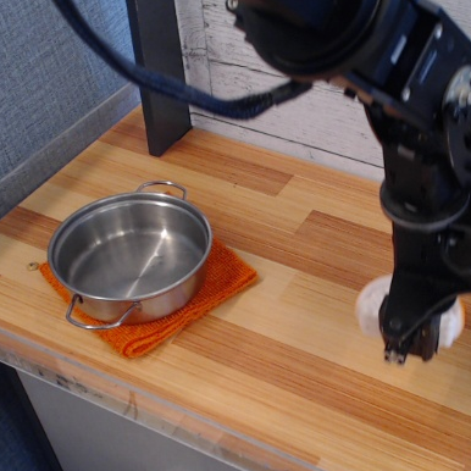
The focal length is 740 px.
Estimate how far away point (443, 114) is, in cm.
26.7
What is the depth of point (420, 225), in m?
0.322
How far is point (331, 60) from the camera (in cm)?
20.6
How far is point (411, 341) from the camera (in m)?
0.372
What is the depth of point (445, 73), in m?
0.255
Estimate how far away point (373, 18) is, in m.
0.201
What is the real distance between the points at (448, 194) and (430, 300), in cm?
5.7
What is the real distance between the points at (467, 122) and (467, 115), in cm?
0.4
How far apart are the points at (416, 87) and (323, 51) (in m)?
0.052
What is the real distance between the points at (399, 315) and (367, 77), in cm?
14.3
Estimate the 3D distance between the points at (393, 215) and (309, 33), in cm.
14.1
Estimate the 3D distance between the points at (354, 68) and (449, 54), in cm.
4.3
